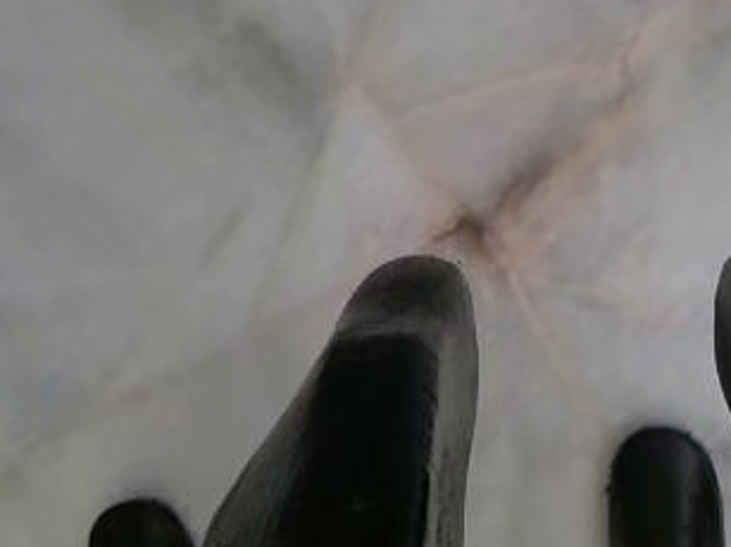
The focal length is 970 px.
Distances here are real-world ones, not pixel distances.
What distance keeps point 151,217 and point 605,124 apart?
32.9cm

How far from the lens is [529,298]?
0.648 meters

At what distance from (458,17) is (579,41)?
9.0cm

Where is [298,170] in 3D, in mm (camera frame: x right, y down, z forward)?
(-46, -74, 693)

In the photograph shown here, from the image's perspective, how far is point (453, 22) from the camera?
684 millimetres

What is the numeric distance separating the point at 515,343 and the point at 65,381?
12.38 inches

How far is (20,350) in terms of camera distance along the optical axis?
2.351 ft

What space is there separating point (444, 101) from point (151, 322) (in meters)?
0.257

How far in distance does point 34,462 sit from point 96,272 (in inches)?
5.35

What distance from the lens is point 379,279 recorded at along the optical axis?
0.091m

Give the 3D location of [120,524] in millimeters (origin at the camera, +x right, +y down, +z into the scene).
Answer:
(-159, 165, 674)

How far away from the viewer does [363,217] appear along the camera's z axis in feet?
2.227

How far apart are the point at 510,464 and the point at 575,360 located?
3.19 inches

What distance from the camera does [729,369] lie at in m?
0.094

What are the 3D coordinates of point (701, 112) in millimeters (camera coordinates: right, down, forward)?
(233, -111, 640)

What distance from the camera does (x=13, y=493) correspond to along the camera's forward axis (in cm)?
70.4

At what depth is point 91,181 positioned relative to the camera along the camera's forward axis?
2.371 feet

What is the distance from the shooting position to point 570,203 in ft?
2.135
